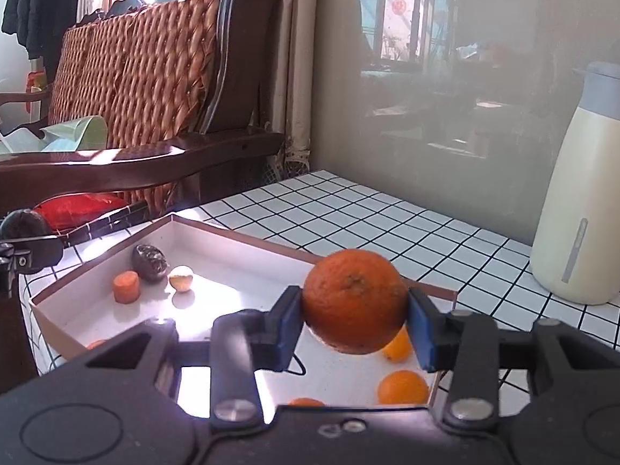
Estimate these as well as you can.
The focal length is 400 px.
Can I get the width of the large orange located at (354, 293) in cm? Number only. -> 3.3
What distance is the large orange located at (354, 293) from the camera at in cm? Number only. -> 11.9
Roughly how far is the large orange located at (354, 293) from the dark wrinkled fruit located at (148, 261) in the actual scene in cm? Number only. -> 33.0
